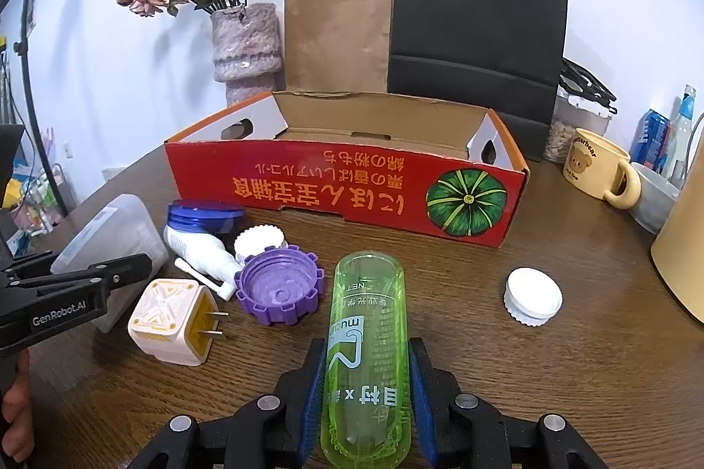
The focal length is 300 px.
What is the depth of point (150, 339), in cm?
12.2
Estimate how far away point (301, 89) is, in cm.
46.3
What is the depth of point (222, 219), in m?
0.202
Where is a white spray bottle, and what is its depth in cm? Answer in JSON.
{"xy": [202, 249], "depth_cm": 17.8}
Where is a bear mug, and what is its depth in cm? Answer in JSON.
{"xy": [595, 166], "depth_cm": 29.5}
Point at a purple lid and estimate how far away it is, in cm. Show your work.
Location: (280, 290)
Edge pixels: (242, 307), (317, 264)
Size in pixels = √((317 - 242)² + (307 - 264)²) = 86 px
True size ≈ 5.1 cm
Depth = focal length × true size / size in pixels = 300 × 5.1 / 86 = 17.8 cm
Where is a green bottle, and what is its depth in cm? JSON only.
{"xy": [367, 326], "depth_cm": 10.3}
